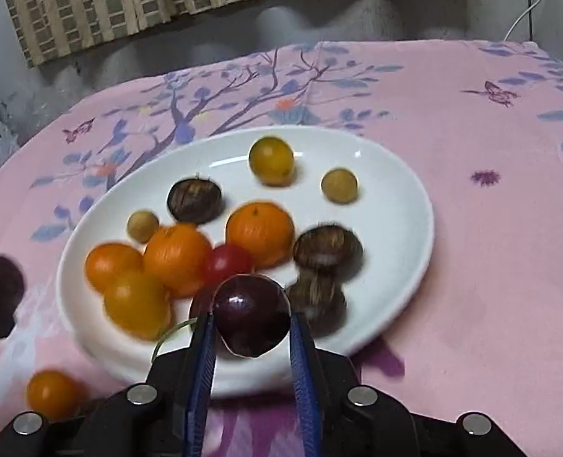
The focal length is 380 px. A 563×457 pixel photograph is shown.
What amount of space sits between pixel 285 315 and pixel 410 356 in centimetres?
9.7

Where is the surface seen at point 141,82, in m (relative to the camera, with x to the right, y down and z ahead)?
(-0.265, -0.281, 0.659)

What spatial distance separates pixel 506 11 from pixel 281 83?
2.710 ft

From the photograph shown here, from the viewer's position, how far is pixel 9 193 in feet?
1.405

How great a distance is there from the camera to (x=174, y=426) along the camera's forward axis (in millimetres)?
70

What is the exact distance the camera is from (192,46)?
104.4cm

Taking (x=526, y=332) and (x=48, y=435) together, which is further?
(x=526, y=332)

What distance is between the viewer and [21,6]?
0.920m

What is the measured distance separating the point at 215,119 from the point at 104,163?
5.86 inches

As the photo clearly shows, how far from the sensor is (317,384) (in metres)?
0.086

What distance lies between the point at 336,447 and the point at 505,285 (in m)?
0.176

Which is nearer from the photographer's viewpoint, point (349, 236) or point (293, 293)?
point (293, 293)

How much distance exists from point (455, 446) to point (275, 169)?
0.254 m

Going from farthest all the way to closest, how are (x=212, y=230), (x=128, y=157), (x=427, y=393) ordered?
(x=128, y=157)
(x=212, y=230)
(x=427, y=393)

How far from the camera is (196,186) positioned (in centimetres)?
28.7

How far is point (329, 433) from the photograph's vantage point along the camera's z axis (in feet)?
0.240

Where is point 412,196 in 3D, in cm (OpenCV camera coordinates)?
(8.6, -2.1, 24.0)

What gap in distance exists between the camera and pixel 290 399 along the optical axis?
0.574 feet

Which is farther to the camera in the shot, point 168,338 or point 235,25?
point 235,25

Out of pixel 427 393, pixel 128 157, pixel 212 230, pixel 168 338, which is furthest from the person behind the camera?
pixel 128 157

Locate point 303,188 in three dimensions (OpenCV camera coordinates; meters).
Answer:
(0.018, -0.032, 0.306)

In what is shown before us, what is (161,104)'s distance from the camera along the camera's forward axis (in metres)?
0.531

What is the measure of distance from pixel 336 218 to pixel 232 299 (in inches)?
6.51
